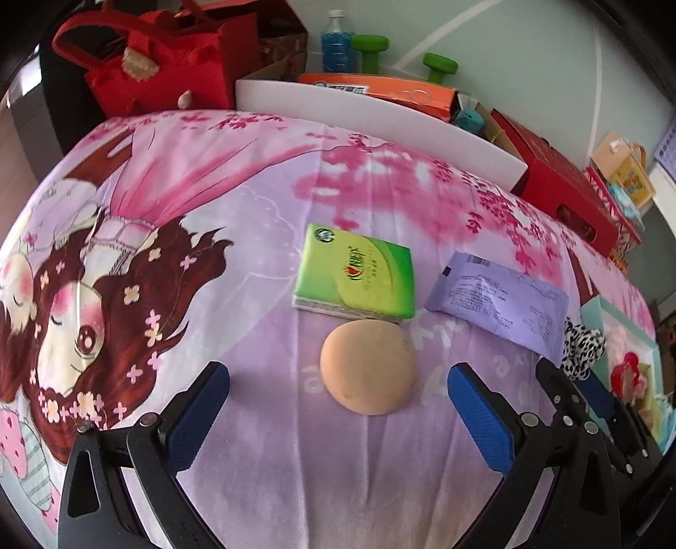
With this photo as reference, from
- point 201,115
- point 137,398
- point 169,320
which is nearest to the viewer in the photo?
point 137,398

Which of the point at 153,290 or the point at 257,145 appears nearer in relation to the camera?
the point at 153,290

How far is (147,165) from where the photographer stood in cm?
17.7

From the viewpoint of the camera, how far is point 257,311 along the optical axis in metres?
0.134

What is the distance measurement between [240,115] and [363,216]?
21.5 cm

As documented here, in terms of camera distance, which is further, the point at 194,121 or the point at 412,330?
the point at 194,121

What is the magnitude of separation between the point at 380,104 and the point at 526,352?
295 mm

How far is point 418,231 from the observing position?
18.8 centimetres

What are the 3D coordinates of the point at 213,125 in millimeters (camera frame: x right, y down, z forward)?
(-139, -186, 225)

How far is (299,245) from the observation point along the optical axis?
0.160 m

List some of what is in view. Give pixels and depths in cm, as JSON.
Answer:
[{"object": "green tissue pack", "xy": [356, 273], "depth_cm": 13.3}, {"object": "round tan sponge puff", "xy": [367, 366], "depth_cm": 11.6}, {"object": "pink cartoon bedsheet", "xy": [262, 178], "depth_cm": 18.8}, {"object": "lilac sachet", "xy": [500, 302], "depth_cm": 13.4}]

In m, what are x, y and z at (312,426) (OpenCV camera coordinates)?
(-0.012, 0.064, 0.111)

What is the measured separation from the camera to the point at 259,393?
0.374ft

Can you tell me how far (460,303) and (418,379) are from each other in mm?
54

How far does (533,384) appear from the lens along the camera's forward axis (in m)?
0.142

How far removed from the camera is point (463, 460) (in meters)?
0.111

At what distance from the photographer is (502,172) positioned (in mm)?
269

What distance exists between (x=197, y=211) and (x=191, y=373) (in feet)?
0.374
